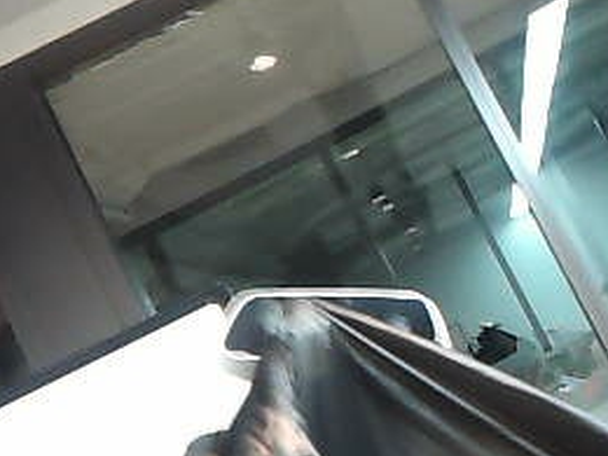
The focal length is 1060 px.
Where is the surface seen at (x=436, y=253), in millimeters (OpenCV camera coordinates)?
(441, 87, 3548)

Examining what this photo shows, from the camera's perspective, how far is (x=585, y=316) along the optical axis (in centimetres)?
289.0

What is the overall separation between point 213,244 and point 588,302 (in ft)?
4.579

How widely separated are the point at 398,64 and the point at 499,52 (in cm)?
35.0

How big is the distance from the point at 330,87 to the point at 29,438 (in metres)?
2.553

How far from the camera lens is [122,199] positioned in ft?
12.102

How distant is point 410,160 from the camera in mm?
3586

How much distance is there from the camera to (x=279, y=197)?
12.075ft

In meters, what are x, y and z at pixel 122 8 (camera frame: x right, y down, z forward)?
(-0.459, -0.564, 2.807)

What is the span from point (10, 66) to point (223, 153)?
0.959m

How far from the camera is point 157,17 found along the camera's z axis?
2927 mm

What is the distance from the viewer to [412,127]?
141.11 inches

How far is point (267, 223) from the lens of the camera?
3678mm

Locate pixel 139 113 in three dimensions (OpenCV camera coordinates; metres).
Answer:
(-0.493, -0.348, 3.317)

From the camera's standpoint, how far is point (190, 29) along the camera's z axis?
305.6cm

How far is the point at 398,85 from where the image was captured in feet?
11.784

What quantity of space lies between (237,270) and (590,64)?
1376 millimetres
